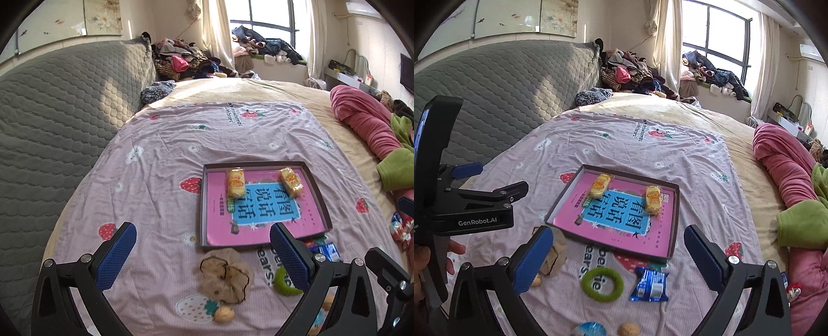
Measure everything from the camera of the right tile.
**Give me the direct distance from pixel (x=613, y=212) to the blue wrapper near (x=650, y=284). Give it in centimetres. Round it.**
20

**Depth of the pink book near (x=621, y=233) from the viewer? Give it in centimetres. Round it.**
36

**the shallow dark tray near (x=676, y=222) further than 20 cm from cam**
yes

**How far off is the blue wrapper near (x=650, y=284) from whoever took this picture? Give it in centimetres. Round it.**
25

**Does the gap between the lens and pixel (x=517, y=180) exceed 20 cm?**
yes

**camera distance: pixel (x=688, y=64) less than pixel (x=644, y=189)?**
no

